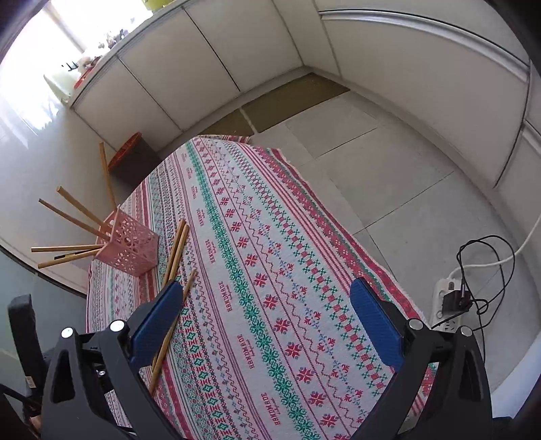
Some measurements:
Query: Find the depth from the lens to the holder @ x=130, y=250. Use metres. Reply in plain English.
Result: Looks like 0.272 m.
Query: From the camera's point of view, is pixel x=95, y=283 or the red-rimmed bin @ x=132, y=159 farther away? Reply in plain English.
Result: It would be the red-rimmed bin @ x=132, y=159.
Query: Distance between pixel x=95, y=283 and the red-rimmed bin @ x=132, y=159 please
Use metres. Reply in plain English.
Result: Best guess: 0.647 m.
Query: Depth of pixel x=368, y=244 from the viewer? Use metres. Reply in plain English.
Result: About 0.446 m from the camera.
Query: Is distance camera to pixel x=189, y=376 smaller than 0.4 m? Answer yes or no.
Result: yes
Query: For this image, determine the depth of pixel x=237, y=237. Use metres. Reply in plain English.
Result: It's 0.271 m away.
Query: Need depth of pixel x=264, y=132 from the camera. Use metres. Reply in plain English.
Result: It's 0.844 m away.
